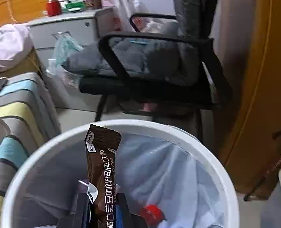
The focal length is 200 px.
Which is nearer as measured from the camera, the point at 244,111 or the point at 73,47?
the point at 244,111

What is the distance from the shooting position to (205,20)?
18.44 inches

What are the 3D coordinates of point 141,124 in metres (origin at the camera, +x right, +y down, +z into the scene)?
(0.001, 0.013, 0.269)

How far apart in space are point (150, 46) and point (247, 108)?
331 mm

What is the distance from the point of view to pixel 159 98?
1.946 feet

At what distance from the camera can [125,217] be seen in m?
0.087

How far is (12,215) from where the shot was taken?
149 millimetres

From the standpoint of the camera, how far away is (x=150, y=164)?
0.899ft

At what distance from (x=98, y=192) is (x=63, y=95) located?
3.581ft

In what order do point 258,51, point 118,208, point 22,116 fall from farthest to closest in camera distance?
point 258,51, point 22,116, point 118,208

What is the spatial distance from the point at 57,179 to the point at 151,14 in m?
0.886

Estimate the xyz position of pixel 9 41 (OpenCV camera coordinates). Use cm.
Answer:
(-67.8, -44.0, 89.8)

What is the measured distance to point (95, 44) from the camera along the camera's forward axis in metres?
0.768

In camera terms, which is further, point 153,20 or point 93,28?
point 153,20

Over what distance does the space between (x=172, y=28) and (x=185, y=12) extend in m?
0.192

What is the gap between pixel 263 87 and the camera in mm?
489

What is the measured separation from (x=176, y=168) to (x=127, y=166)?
71 mm

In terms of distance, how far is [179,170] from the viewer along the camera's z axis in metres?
0.256

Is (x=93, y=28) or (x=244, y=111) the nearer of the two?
(x=244, y=111)

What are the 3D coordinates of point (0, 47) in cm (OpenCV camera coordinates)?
(-70.8, -39.8, 85.6)

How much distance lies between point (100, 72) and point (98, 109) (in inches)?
6.01

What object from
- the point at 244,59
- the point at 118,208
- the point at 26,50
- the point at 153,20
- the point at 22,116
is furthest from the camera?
the point at 153,20

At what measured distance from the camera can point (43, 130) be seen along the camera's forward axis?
1.265 feet
